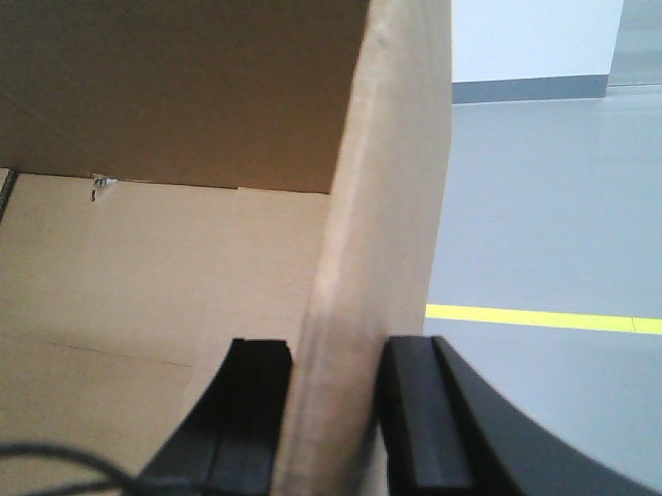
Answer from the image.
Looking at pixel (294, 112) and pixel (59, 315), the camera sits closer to pixel (294, 112).
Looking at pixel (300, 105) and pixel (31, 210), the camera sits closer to pixel (300, 105).
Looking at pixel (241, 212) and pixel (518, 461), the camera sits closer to pixel (518, 461).
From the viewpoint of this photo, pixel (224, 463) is 7.5 centimeters away.
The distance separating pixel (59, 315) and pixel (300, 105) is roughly 24.8 centimeters.
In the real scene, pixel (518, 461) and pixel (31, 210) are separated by 43.1 centimeters, point to point.
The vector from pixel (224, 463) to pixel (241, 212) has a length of 29.5 centimeters.
